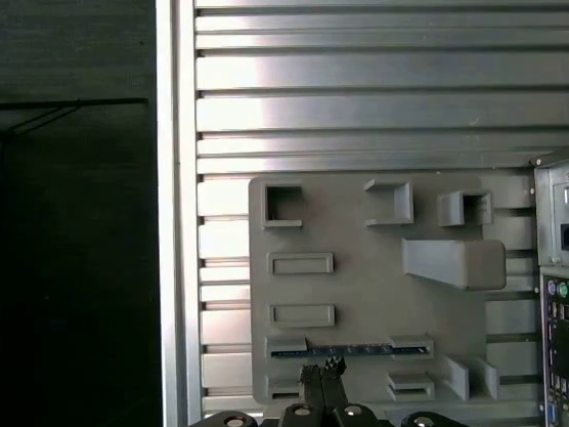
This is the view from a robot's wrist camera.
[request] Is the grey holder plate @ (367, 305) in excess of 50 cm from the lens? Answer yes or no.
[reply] No
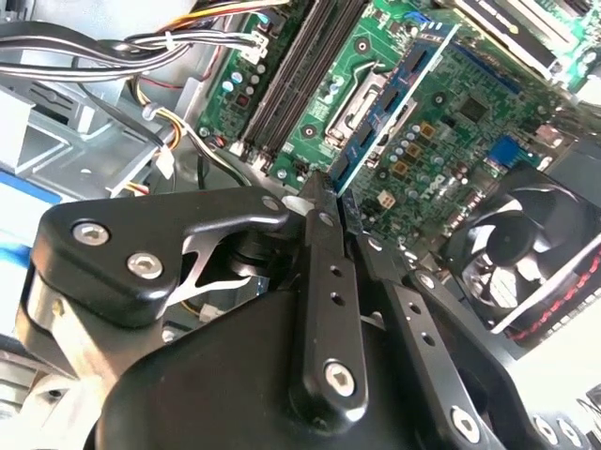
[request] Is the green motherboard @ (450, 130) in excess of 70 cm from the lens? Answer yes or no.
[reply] No
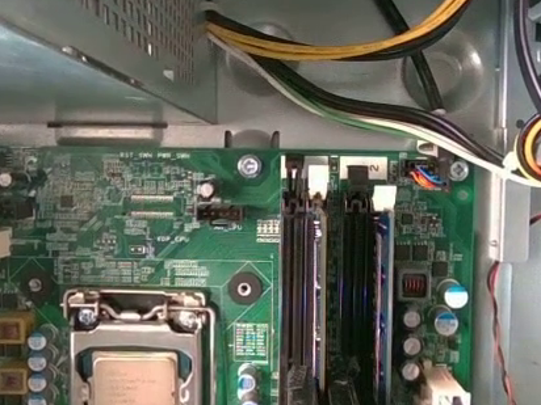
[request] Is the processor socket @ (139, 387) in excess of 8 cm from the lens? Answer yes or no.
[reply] Yes
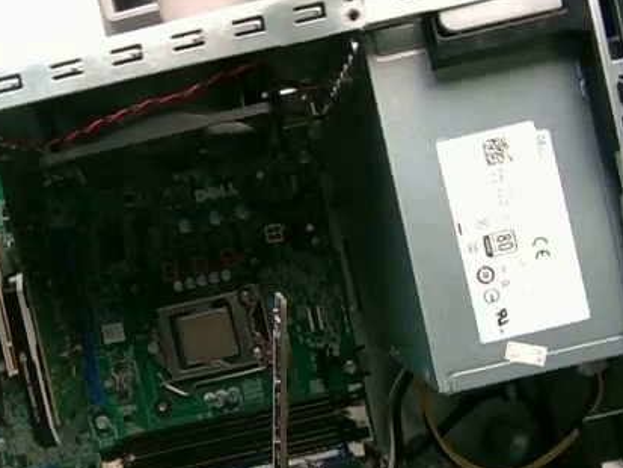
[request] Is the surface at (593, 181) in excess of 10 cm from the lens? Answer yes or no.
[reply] Yes
